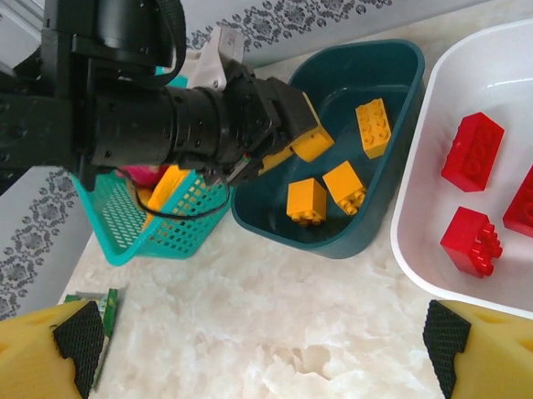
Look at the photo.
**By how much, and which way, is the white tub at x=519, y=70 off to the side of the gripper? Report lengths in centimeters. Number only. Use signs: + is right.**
+24.1

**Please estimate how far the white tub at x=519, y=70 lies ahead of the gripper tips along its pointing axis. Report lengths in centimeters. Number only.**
27.7

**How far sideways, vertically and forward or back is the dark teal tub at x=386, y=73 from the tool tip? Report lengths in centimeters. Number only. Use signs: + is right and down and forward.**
[+14.5, -0.6, +36.3]

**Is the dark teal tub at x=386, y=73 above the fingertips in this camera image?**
yes

